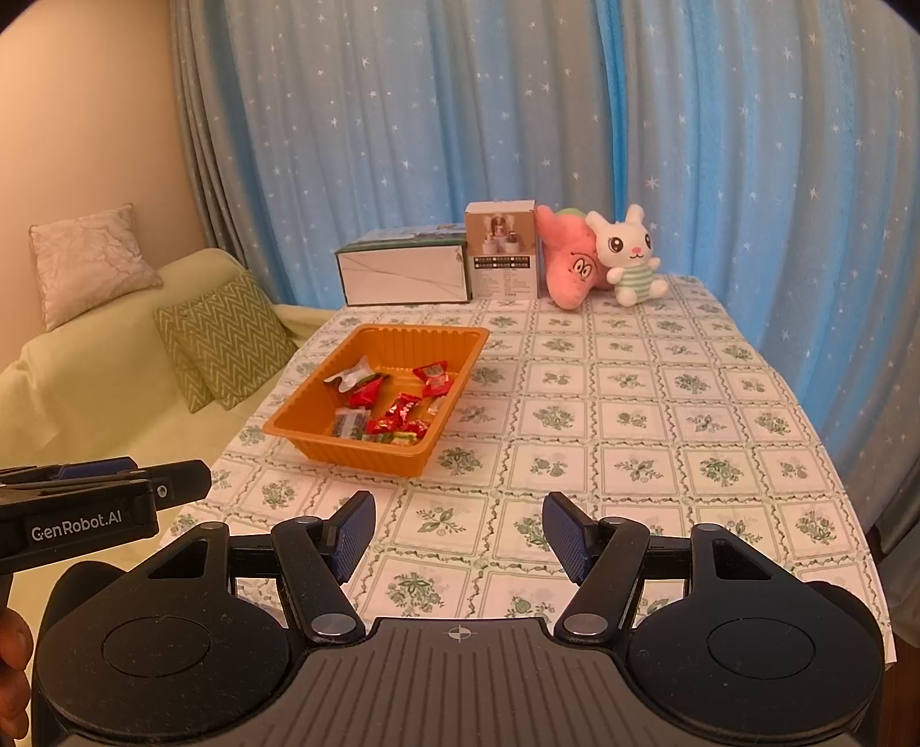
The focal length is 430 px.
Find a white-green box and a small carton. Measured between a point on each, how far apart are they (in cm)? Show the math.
White-green box: pixel (403, 273), depth ≈ 84.6 cm
Small carton: pixel (503, 250), depth ≈ 79.6 cm
Gap in the image plane ≈ 20.2 cm
Depth gap = 84.6 − 79.6 = 5.0 cm
Distance = √(gap in the image plane² + depth gap²) = √(20.2² + 5.0²) = 20.8 cm
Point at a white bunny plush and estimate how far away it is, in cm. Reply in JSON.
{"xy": [630, 256], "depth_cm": 72.0}
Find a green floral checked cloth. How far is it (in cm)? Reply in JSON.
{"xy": [662, 437], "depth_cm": 47.9}
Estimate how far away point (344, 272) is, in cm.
86.6
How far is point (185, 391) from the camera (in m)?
1.260
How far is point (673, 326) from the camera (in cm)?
68.8
